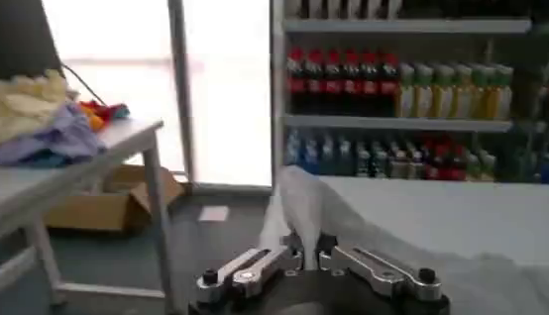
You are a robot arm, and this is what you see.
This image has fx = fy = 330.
> Please tell me whether pixel (101, 2) or pixel (327, 21) is farther from the camera.
Pixel (101, 2)
> Please tell me whether pixel (214, 47) or pixel (180, 180) is farther from the camera.
Pixel (180, 180)
> Please tell me whether pixel (444, 126) or pixel (22, 290) is farther from the camera.
Pixel (22, 290)
